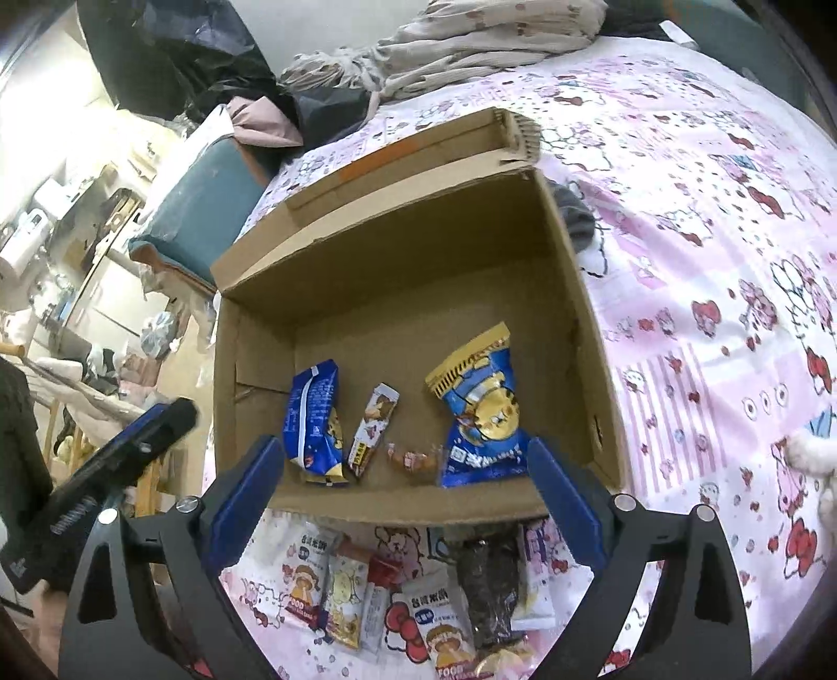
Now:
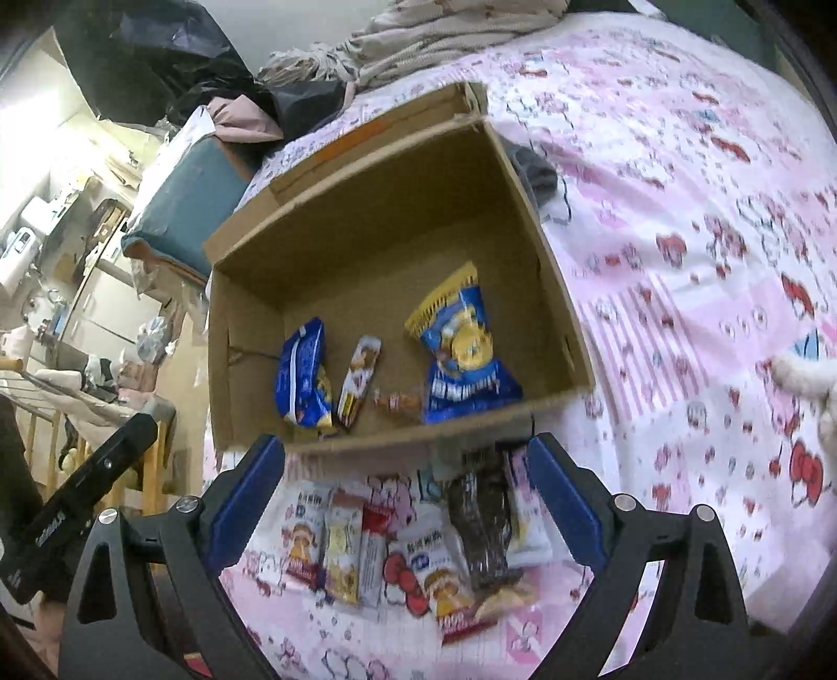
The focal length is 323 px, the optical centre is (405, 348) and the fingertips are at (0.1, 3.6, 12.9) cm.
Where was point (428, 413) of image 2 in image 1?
[445, 476]
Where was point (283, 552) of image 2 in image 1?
[283, 588]
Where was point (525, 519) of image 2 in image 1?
[533, 590]
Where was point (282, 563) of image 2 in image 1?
[281, 597]
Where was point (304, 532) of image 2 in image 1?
[307, 574]
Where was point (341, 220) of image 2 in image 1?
[365, 258]
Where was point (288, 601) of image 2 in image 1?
[286, 634]
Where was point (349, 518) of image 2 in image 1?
[355, 569]
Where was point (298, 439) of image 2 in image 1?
[304, 482]
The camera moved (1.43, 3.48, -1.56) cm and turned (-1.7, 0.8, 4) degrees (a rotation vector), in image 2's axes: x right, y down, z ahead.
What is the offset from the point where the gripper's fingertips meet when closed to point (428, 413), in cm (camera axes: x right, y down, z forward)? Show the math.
Match in image 1: (445, 476)
Lens distortion: too large to triangulate
Depth by eye ≈ 23.5 cm
Right of the camera = (x - centre x) × depth / focal length = (428 - 405) × 23.5 / 323 = 1.7 cm
Down from the camera = (y - centre y) × depth / focal length = (413 - 348) × 23.5 / 323 = 4.7 cm
From the fingertips = (right, down, depth) - fingertips = (1.7, 4.7, 23.5) - (0.1, 3.6, 12.9) = (1.6, 1.1, 10.6) cm
Would closing now pinch that exact spot? no
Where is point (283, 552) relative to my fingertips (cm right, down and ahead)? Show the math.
Match in image 1: (283, 588)
Lens distortion: too large to triangulate
Depth by eye ≈ 26.2 cm
Right of the camera ≈ -12.4 cm
Down from the camera ≈ 20.7 cm
From the fingertips = (right, down, depth) - fingertips = (-12.4, 20.7, 26.2) - (0.1, 3.6, 12.9) = (-12.5, 17.1, 13.3) cm
Would closing now pinch that exact spot? no
